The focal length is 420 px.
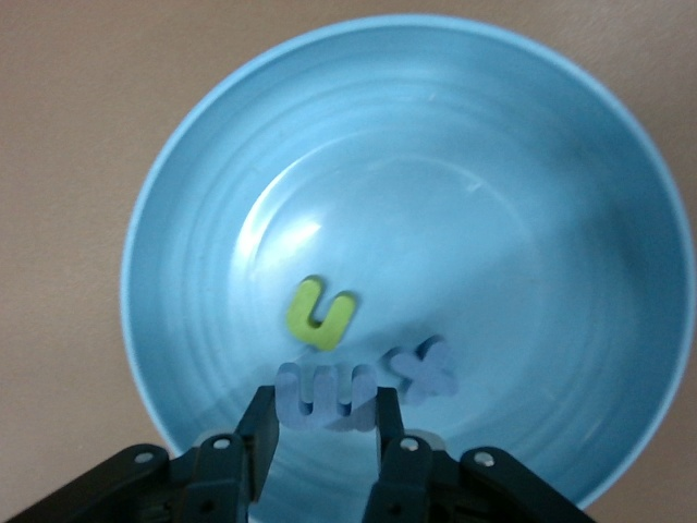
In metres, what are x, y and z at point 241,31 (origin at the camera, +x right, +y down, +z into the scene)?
(-0.042, -0.089, 0.159)

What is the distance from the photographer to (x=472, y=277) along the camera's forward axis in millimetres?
166

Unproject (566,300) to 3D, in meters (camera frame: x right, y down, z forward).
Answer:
(0.084, 0.013, 0.164)

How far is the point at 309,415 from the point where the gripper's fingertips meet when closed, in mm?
24

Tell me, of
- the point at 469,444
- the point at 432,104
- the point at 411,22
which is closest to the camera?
the point at 411,22

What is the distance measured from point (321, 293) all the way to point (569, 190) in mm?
101

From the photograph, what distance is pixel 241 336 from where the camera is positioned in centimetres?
17.4

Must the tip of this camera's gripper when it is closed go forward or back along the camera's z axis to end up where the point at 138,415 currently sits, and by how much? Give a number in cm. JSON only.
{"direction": "forward", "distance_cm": 2.6}

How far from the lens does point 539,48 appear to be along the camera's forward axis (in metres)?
0.128

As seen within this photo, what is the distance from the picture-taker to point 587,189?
0.494 feet

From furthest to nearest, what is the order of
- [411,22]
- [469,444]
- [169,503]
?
[469,444] > [411,22] > [169,503]

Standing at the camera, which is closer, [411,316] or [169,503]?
[169,503]

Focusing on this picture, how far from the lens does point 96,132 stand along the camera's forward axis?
0.553 ft

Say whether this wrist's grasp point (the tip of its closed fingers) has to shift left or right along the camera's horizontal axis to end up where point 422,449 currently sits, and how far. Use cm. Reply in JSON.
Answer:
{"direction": "right", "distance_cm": 2.9}

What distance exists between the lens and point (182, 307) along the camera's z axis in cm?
16.6

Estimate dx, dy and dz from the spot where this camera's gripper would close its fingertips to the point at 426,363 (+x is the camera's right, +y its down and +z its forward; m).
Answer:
(0.039, -0.024, 0.000)

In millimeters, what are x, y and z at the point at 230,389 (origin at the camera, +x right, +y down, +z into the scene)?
(-51, 52, 176)

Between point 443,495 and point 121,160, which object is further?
point 121,160

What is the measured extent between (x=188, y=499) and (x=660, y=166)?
0.161m

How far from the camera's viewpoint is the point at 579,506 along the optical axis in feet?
0.506

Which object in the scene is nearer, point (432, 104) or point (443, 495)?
point (443, 495)

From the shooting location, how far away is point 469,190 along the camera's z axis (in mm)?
161

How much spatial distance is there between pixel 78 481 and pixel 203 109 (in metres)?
0.110

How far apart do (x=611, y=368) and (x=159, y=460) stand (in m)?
0.157

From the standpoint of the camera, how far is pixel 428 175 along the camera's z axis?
16.1 cm

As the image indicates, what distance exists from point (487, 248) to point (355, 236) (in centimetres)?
5.2

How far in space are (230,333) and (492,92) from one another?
0.135 meters
